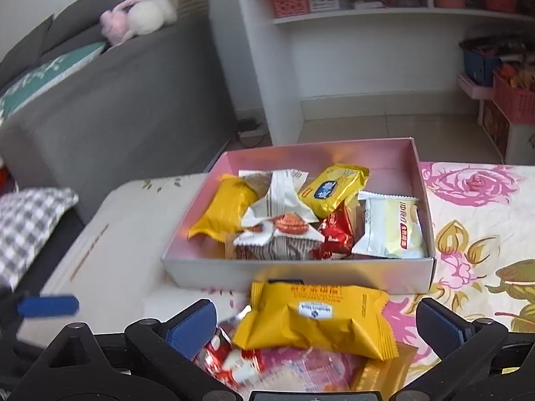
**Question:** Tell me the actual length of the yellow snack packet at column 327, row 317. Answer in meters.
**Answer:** Roughly 0.111 meters.

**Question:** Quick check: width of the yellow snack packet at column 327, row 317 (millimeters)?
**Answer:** Roughly 48 millimeters.

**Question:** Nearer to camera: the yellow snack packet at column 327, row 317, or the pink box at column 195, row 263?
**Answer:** The yellow snack packet.

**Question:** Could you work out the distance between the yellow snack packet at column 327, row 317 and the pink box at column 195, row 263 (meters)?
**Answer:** Roughly 0.139 meters.

